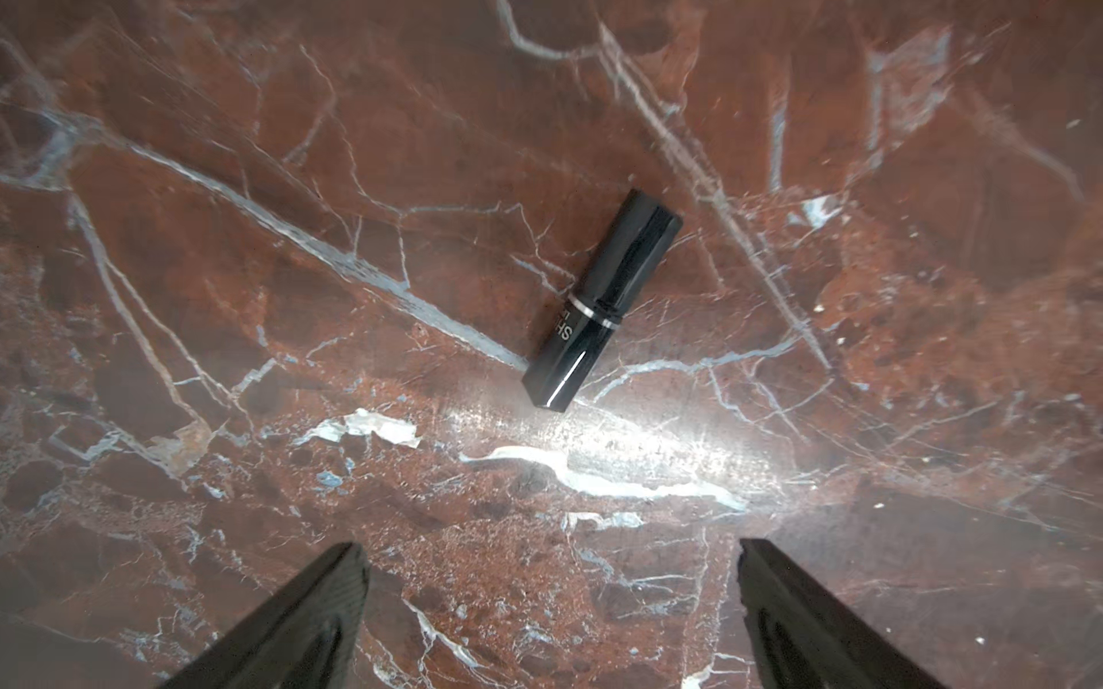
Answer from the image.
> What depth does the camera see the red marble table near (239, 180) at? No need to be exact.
14 centimetres
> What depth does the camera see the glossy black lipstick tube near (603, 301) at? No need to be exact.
13 centimetres
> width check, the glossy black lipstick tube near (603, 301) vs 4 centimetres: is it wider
No
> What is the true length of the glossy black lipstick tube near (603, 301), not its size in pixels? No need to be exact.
8 centimetres
